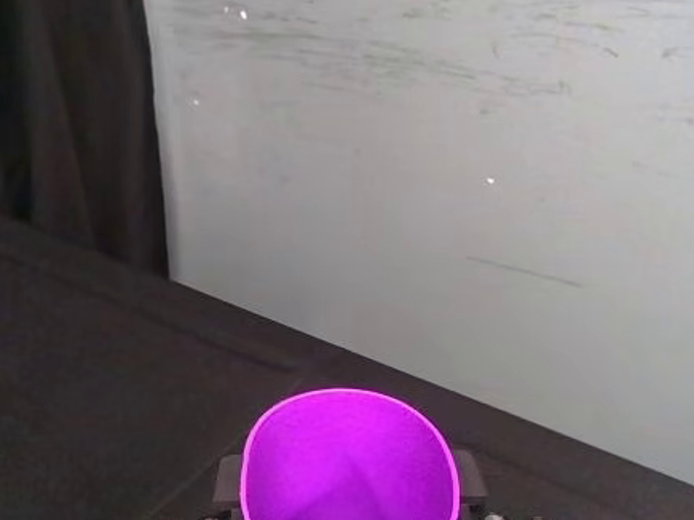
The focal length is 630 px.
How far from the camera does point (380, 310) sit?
2.551 feet

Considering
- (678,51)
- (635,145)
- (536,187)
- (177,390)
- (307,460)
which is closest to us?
(307,460)

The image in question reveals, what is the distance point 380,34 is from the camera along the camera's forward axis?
0.654 meters

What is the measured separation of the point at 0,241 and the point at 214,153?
0.323m

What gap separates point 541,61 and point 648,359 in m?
0.303

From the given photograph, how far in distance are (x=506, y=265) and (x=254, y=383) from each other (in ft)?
1.182

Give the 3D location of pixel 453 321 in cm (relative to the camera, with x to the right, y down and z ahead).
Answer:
(12.1, 7.1, 72.7)

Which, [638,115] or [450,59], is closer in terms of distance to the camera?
[638,115]

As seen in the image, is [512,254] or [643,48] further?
[512,254]

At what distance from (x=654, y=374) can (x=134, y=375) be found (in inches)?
19.47

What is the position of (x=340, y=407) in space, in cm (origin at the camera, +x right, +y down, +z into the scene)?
(-0.2, 4.3, 18.3)

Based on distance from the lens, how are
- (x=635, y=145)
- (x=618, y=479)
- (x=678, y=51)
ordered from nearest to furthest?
1. (x=618, y=479)
2. (x=678, y=51)
3. (x=635, y=145)

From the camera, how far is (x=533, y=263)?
2.143 feet

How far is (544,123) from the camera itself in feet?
1.973

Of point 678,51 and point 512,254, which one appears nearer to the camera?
point 678,51

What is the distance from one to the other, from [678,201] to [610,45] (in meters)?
0.147

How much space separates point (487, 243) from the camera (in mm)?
671

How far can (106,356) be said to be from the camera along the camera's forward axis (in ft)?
1.368

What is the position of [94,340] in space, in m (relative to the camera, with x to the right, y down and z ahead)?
(-0.179, 0.057, 0.432)

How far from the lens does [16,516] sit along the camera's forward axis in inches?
11.48

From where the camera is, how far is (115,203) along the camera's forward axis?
0.834 metres

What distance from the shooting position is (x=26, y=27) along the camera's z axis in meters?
0.718

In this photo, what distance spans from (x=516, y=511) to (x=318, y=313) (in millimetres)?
534
